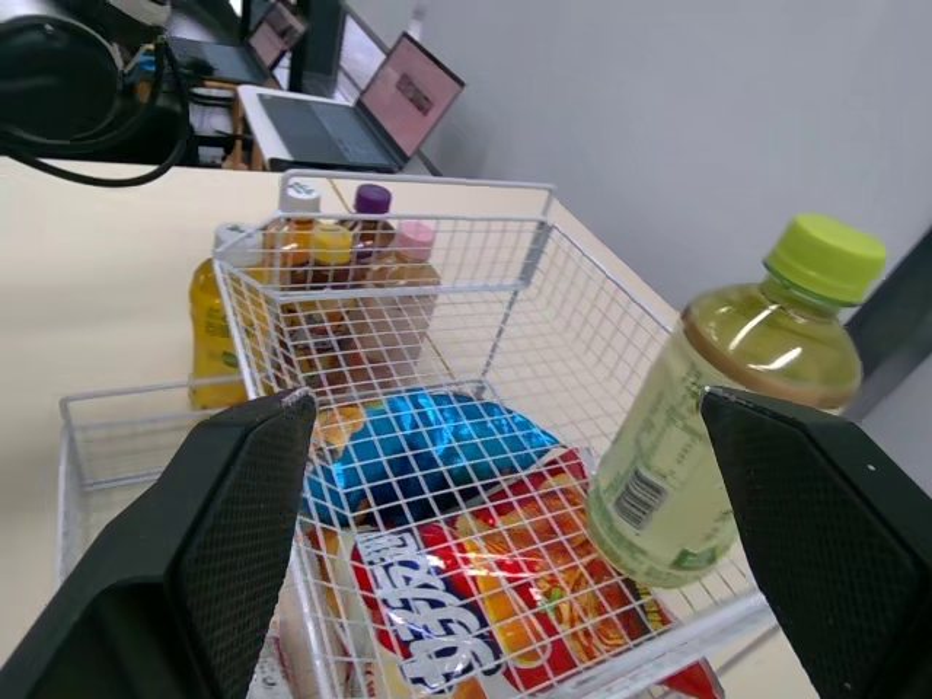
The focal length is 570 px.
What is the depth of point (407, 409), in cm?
34.8
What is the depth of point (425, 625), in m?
0.273
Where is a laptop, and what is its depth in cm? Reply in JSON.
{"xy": [373, 134], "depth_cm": 125.6}
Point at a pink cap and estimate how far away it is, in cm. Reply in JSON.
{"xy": [415, 236], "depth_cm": 42.0}
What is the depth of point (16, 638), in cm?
29.1
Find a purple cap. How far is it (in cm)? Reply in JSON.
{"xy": [373, 200], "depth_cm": 45.9}
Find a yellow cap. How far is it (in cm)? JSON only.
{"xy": [823, 255], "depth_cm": 16.8}
